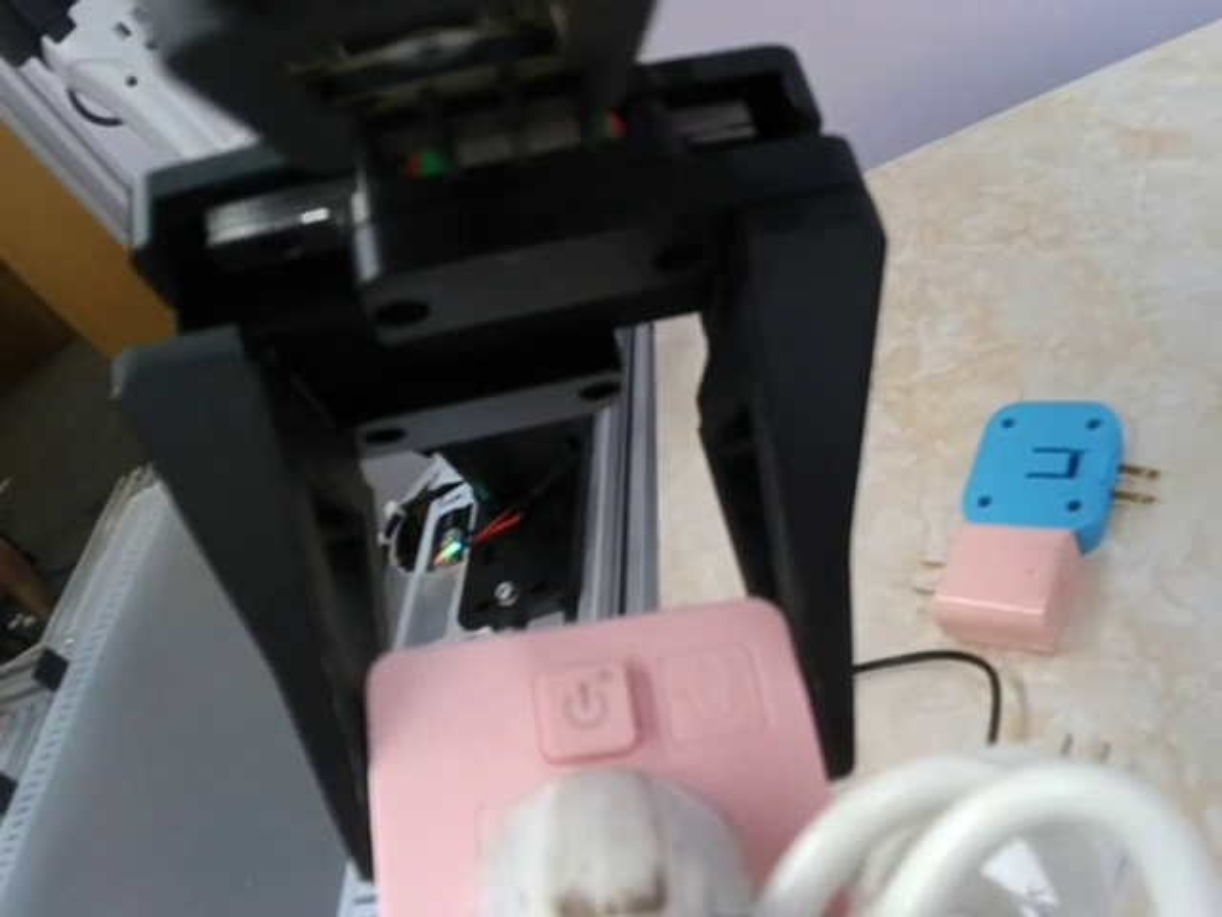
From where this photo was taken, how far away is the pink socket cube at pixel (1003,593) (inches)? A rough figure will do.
It's roughly 13 in from the lens.

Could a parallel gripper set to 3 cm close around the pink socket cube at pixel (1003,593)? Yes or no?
No.

